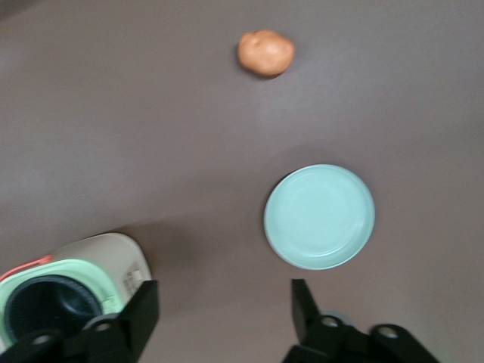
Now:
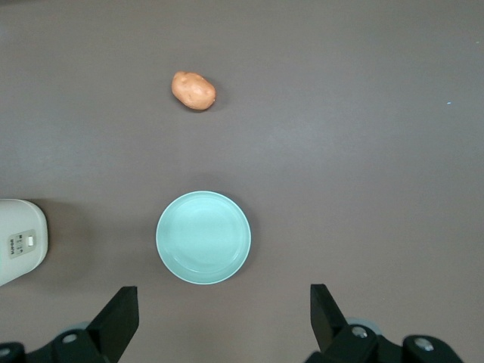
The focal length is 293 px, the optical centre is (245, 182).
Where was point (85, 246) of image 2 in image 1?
[188, 263]
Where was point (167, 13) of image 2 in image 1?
out of view
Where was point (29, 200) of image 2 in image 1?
[114, 231]
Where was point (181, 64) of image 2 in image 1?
[238, 25]
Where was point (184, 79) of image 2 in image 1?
[255, 40]
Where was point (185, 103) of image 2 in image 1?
[261, 69]
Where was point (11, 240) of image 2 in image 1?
[124, 280]
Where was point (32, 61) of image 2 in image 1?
[65, 74]
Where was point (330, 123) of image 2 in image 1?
[431, 46]
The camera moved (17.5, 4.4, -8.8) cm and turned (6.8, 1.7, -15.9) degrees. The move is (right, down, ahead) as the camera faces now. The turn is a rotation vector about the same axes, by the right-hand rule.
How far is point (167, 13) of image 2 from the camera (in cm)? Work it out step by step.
Same point in image 1: out of view, so can't triangulate
Depth by eye ~ 61.9 cm
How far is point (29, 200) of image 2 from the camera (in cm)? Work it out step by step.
Same point in image 1: (114, 231)
Lens distortion: small
Without the rotation = (114, 231) rotated by (-6.8, -1.7, 15.9) degrees = (87, 227)
Shift in x = 87 - 29 = 58 px
Pixels from centre = 87 - 245 = -158 px
Depth = (focal length * move right - pixels from centre * move ahead) / shift = (293 * 17.5 - (-158) * (-8.8)) / 58 = (5127.5 - 1390.4) / 58 = 3737.1 / 58 = 64.4 cm
